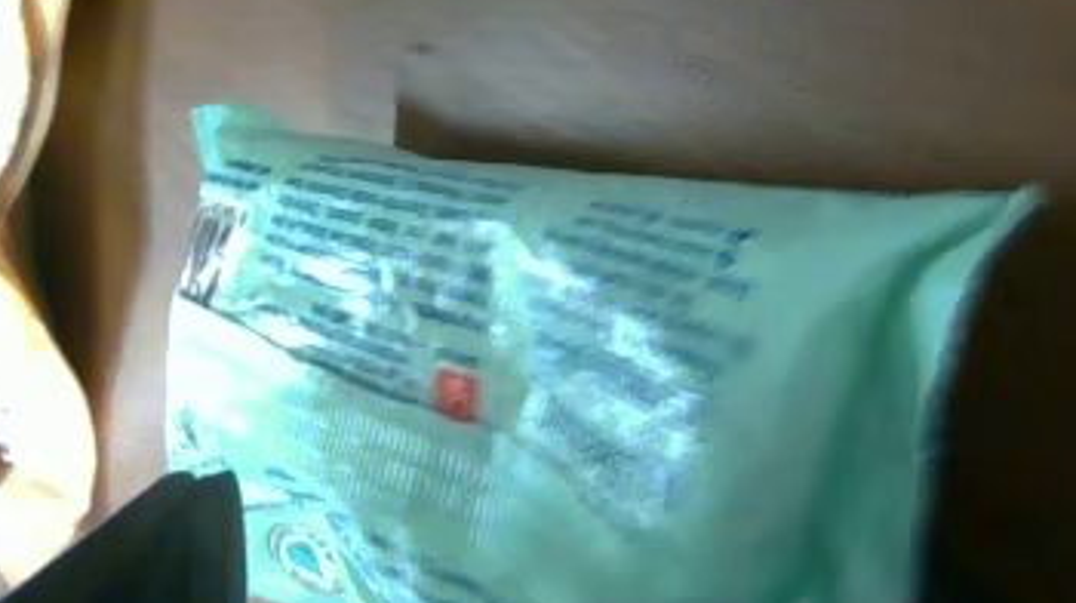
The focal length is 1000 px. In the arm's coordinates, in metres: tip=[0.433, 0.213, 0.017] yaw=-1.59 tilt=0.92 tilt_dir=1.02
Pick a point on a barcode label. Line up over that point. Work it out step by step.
Barcode label: at (219, 216)
Going straight down, the gripper lands at: (505, 530)
Offset right in the image ≈ -0.052 m
Offset up in the image ≈ 0.027 m
Image right, in the arm's axes = (cos(yaw), sin(yaw)) = (cos(-1.59), sin(-1.59)) = (-0.019, -1.000)
Image up, in the arm's axes = (-sin(yaw), cos(yaw)) = (1.000, -0.019)
Move = offset right × image right + offset up × image up = -0.052 × (-0.019, -1.000) + 0.027 × (1.000, -0.019) = (0.028, 0.051) m
Goal = tip + move = (0.433, 0.213) + (0.028, 0.051) = (0.461, 0.264) m
Distance to move = √(0.028² + 0.051²) = 0.058 m
Already lined up (within 0.02 m)? 0.058 ≥ 0.02, so no
